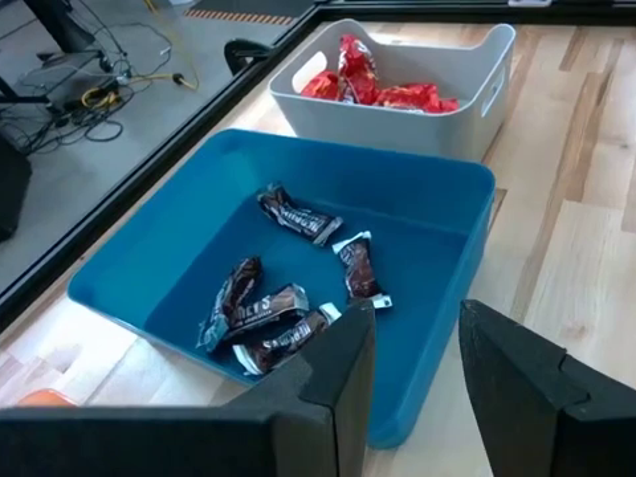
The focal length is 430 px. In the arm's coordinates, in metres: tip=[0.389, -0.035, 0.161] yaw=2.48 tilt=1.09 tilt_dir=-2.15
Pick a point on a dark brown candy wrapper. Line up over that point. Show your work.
Dark brown candy wrapper: pixel (312, 224)
Spot straight below the gripper: below the image
Offset right in the image ≈ -0.090 m
Offset up in the image ≈ 0.192 m
Image right, in the arm's axes = (cos(yaw), sin(yaw)) = (cos(2.48), sin(2.48)) = (-0.789, 0.614)
Image up, in the arm's axes = (-sin(yaw), cos(yaw)) = (-0.614, -0.789)
Move = offset right · image right + offset up · image up = -0.090 · (-0.789, 0.614) + 0.192 · (-0.614, -0.789) = (-0.047, -0.207) m
Goal = tip + move = (0.389, -0.035) + (-0.047, -0.207) = (0.342, -0.242) m
Distance to move = √((-0.047)² + (-0.207)²) = 0.212 m
Lined up already (within 0.02 m)? 0.212 ≥ 0.02, so no
